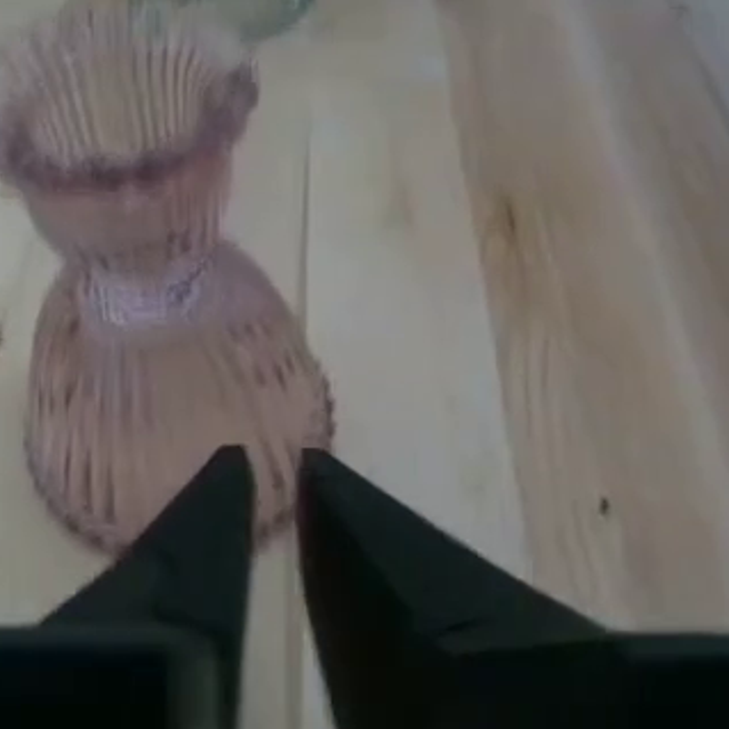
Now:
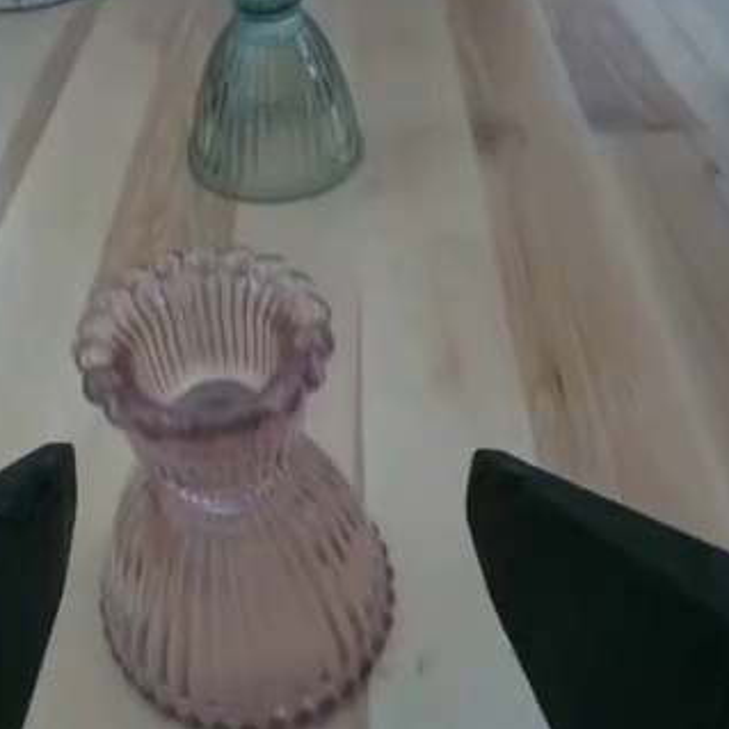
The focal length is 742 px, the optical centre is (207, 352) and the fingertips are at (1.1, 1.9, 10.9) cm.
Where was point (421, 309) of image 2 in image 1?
[373, 152]
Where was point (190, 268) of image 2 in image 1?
[101, 20]
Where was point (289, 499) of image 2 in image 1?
[218, 308]
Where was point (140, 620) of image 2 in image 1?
[64, 452]
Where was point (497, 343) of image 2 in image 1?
[450, 187]
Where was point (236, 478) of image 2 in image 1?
[152, 260]
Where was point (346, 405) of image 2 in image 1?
[292, 246]
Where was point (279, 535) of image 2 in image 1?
[209, 348]
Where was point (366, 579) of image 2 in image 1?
[306, 409]
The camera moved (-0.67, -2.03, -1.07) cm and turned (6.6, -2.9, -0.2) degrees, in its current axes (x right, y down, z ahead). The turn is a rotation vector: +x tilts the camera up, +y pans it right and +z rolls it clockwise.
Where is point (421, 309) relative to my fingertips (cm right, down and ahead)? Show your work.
In image 1: (373, 152)
Lens distortion: small
Corrected for the turn = (373, 152) rotated by (-6.6, 2.9, 0.2) degrees = (409, 240)
Disparity in y = 240 - 309 = -69 px
Pixels from centre = 240 - 352 = -112 px
Depth = (focal length · move down - pixels from centre · move ahead) / disparity = (742 · (-2.03) - (-112) · (-1.07)) / (-69) = (-1506.26 - 119.84) / (-69) = -1626.1 / (-69) = 23.6 cm
Right of the camera = (x - centre x) · depth / focal length = (421 - 207) · 23.6 / 742 = 6.8 cm
Down from the camera = (y - centre y) · depth / focal length = (309 - 352) · 23.6 / 742 = -1.4 cm
From the fingertips = (right, down, depth) - fingertips = (6.8, -1.4, 23.6) - (1.1, 1.9, 10.9) = (5.7, -3.3, 12.7) cm
If I closed now, would that point be between the fingertips? no
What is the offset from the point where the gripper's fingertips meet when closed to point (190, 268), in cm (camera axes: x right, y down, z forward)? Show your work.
In image 1: (101, 20)
Lens distortion: small
Corrected for the turn = (101, 20) rotated by (-6.6, 2.9, 0.2) degrees = (144, 119)
Disparity in y = 119 - 268 = -149 px
Pixels from centre = 119 - 352 = -233 px
Depth = (focal length · move down - pixels from centre · move ahead) / disparity = (742 · (-2.03) - (-233) · (-1.07)) / (-149) = (-1506.26 - 249.31) / (-149) = -1755.57 / (-149) = 11.8 cm
Right of the camera = (x - centre x) · depth / focal length = (190 - 207) · 11.8 / 742 = -0.3 cm
Down from the camera = (y - centre y) · depth / focal length = (268 - 352) · 11.8 / 742 = -1.3 cm
From the fingertips = (right, down, depth) - fingertips = (-0.3, -1.3, 11.8) - (1.1, 1.9, 10.9) = (-1.4, -3.2, 0.9) cm
If I closed now, would that point be between the fingertips? no
